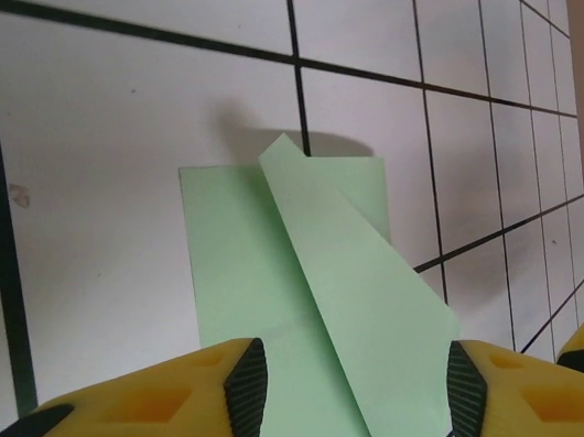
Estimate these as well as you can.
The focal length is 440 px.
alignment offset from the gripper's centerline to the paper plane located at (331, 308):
0.9 cm to the left, 3.4 cm down
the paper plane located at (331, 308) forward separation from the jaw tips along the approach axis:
5.6 cm
